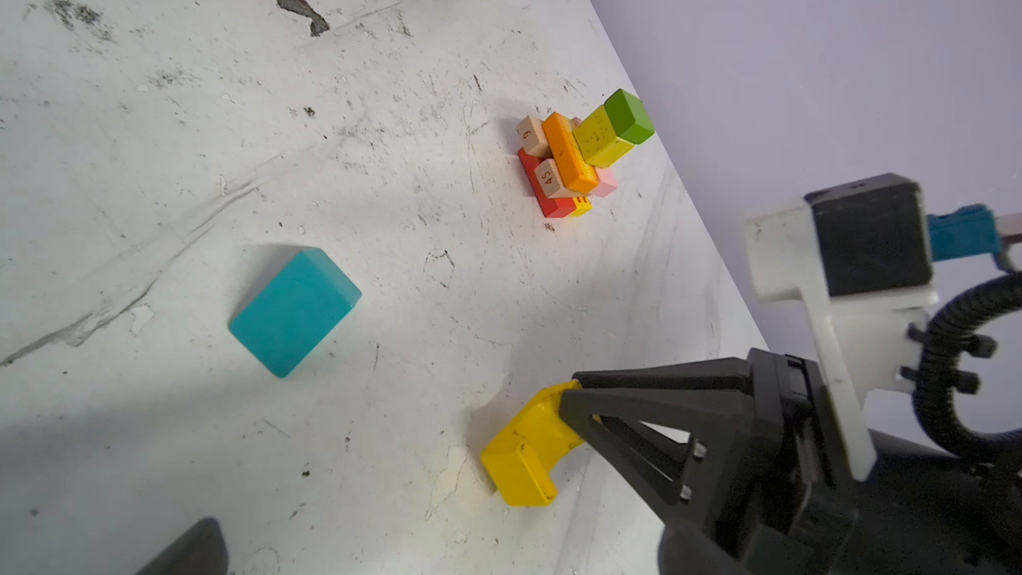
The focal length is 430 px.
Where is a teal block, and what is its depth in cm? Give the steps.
Location: (310, 295)
Opposite edges: (268, 284), (323, 338)
Span in the image = sqrt((323 - 268)^2 + (338 - 284)^2) = 77 px
Real span: about 2.9 cm
Depth = focal length * real span / span in the image = 430 * 2.9 / 77 = 16.2 cm
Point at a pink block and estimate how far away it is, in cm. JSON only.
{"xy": [609, 186], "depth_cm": 35.3}
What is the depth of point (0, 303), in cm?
13.3
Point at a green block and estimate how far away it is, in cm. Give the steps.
Location: (626, 111)
Opposite edges: (616, 92), (641, 142)
Span in the image = sqrt((641 - 616)^2 + (142 - 92)^2) = 56 px
Real span: about 3.9 cm
Depth = focal length * real span / span in the image = 430 * 3.9 / 56 = 29.9 cm
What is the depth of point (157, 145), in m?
0.18
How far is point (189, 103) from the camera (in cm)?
19.6
